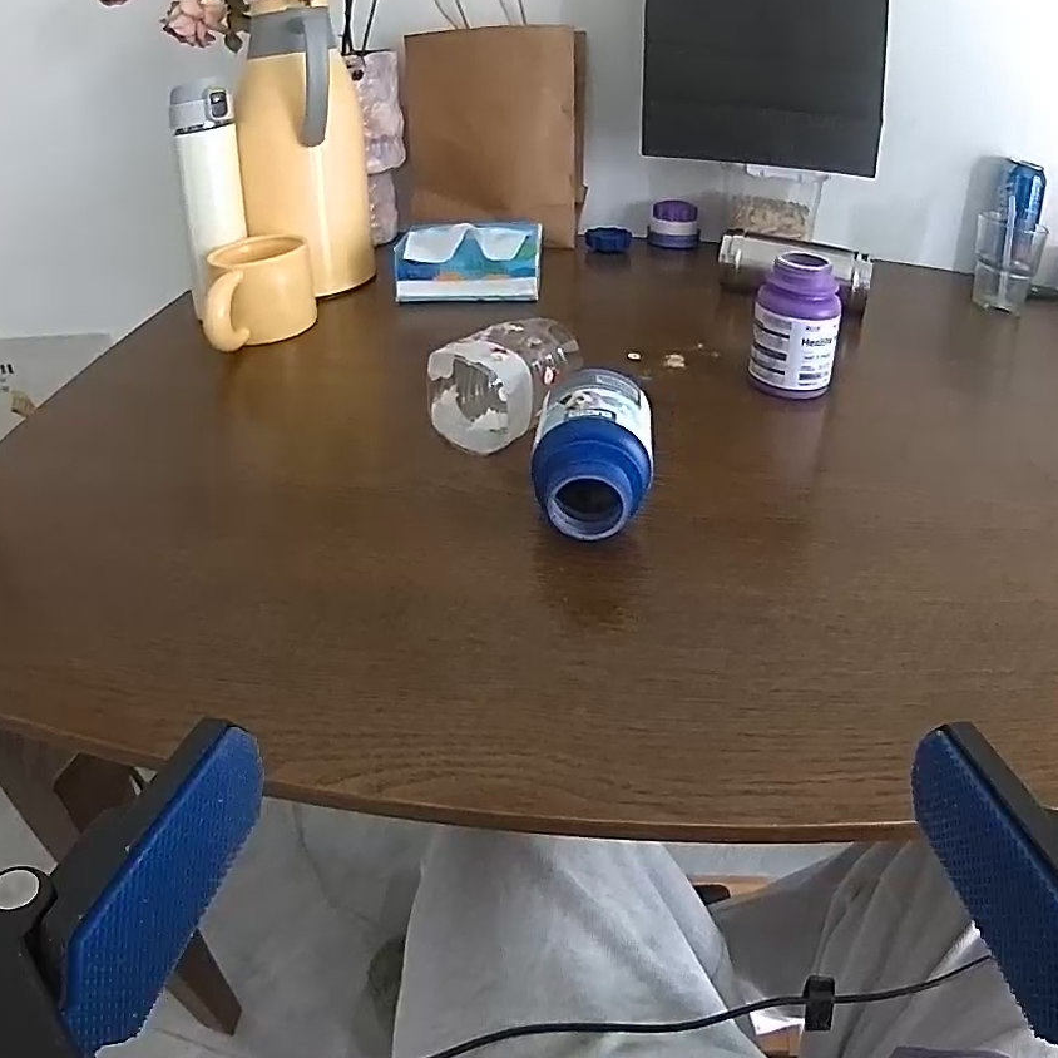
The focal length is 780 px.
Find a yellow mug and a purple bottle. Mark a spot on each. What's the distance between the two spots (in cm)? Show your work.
Yellow mug: at (258, 288), depth ≈ 61.4 cm
Purple bottle: at (797, 326), depth ≈ 54.7 cm
Difference in the image plane ≈ 44.5 cm
Depth difference = 61.4 − 54.7 = 6.7 cm
Total distance = √(difference in the image plane² + depth difference²) = √(44.5² + 6.7²) = 45.0 cm
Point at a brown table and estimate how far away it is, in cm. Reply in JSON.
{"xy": [340, 646], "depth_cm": 34.0}
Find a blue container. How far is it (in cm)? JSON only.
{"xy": [591, 458], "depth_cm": 38.3}
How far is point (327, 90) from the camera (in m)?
0.62
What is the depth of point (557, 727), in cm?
30.9
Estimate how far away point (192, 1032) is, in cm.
77.4
